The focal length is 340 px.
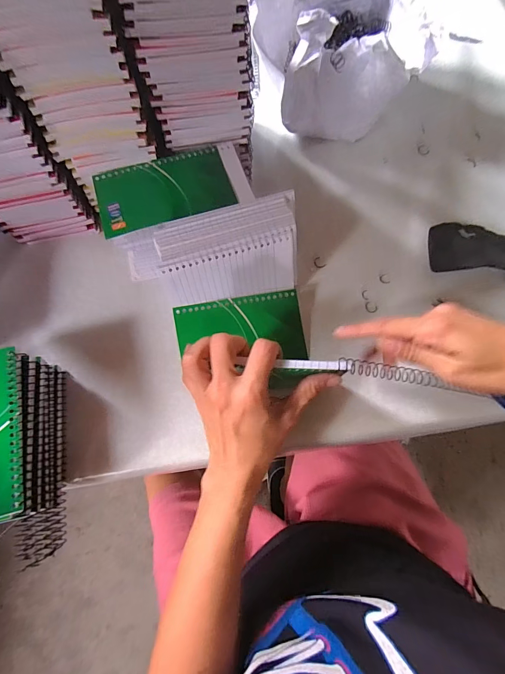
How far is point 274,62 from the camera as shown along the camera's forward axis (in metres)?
0.459

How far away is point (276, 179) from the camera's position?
0.429m

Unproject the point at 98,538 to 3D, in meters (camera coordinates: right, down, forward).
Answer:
(-0.455, 0.598, 0.995)

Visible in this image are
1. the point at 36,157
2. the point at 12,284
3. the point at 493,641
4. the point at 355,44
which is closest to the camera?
the point at 493,641

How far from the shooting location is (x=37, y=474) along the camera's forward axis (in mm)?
275

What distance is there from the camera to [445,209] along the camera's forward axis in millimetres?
412

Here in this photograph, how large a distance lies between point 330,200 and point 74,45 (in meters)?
0.289

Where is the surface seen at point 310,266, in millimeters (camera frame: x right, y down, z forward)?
(67, -81, 389)

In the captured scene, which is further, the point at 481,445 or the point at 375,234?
the point at 481,445

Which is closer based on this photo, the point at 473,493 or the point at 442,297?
the point at 442,297

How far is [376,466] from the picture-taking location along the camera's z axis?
0.462 meters

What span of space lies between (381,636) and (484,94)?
2.107 feet

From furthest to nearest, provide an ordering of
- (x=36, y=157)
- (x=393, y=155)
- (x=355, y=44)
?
(x=393, y=155)
(x=355, y=44)
(x=36, y=157)

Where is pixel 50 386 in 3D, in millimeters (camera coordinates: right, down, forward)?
(-195, 47, 322)

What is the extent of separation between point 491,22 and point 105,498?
4.455 ft

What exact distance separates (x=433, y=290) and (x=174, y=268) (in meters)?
0.286

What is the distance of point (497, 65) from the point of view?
1.588 feet

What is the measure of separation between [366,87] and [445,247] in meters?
0.192

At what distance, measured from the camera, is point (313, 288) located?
1.250ft

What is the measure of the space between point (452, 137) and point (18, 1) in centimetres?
48.2

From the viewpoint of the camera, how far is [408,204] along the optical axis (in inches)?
16.22

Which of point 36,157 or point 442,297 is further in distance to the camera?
point 442,297

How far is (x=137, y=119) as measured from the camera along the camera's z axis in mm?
300
